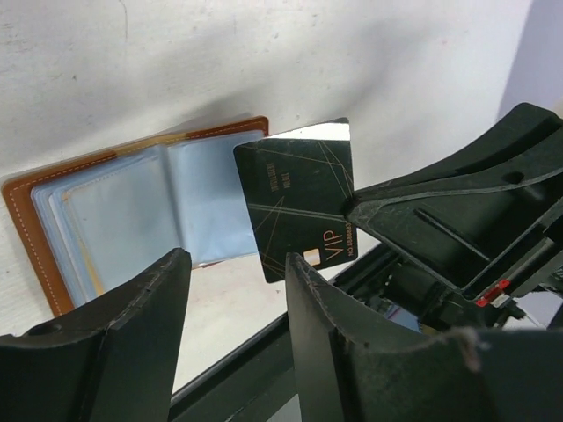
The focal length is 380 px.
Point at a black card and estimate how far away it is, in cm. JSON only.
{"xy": [296, 163], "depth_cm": 18.3}
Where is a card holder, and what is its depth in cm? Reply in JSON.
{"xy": [21, 201], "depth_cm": 18.4}
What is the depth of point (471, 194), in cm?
18.9
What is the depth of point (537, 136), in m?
0.194
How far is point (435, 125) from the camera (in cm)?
45.6
